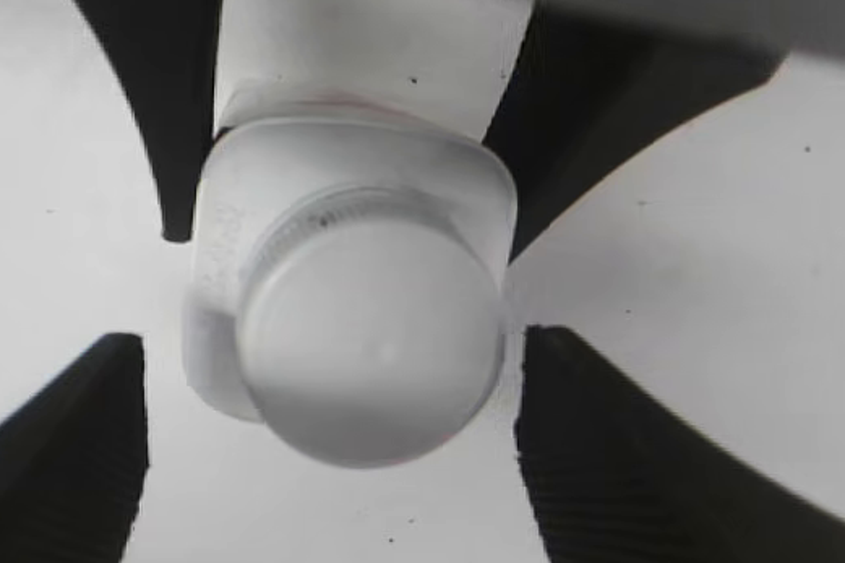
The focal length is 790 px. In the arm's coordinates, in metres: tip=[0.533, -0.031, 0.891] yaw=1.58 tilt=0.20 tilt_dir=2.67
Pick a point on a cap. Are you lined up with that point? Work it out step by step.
Cap: pixel (367, 338)
Where the gripper would land: (338, 393)
Error right in the image ~ 0.004 m
Error up in the image ~ 0.010 m
Image right, in the arm's axes = (cos(yaw), sin(yaw)) = (cos(1.58), sin(1.58)) = (-0.009, 1.000)
Image up, in the arm's axes = (-sin(yaw), cos(yaw)) = (-1.000, -0.009)
Move = error right * image right + error up * image up = 0.004 * (-0.009, 1.000) + 0.010 * (-1.000, -0.009) = (-0.010, 0.004) m
Goal = tip + move = (0.533, -0.031) + (-0.010, 0.004) = (0.523, -0.027) m
Length of the move = sqrt((-0.010)**2 + 0.004**2) = 0.011 m
Lined up (within 0.02 m)? 0.011 < 0.02, so yes
